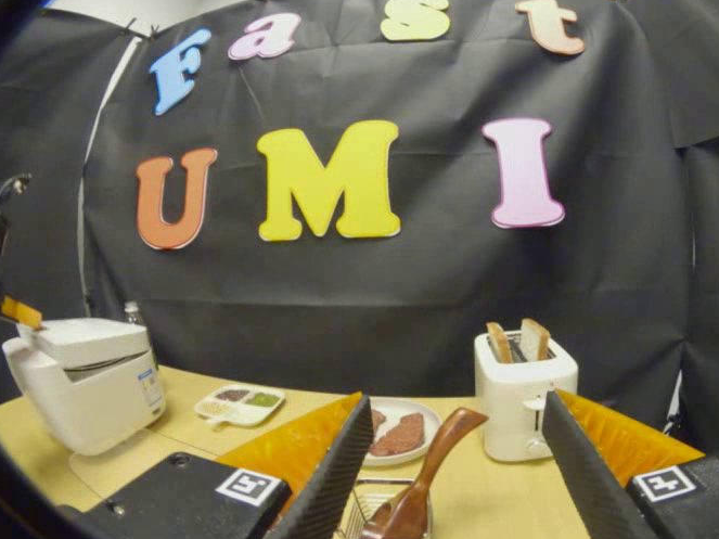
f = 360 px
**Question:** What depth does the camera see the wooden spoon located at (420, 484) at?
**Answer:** About 23.9cm

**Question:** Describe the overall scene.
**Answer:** A light wooden table stands in front of a black cloth backdrop decorated with large colourful letters. On the table are a white kitchen appliance with its lid slightly open, a sectioned dish, a plate of what looks like meat, a wooden utensil and a toaster holding bread. Two gripper fingers with orange parts and black-and-white markers reach in from the bottom of the view.

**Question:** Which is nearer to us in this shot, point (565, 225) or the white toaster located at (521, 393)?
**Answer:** The white toaster located at (521, 393)

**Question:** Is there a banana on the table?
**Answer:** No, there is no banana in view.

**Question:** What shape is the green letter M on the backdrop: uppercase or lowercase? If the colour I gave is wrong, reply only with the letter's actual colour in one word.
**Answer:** Yellow

